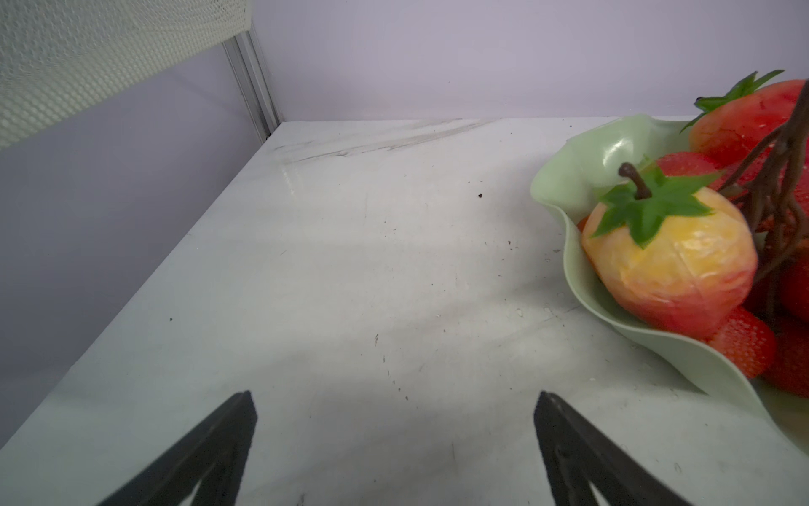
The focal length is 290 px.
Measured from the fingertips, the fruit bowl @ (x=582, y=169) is 20.7 cm away.
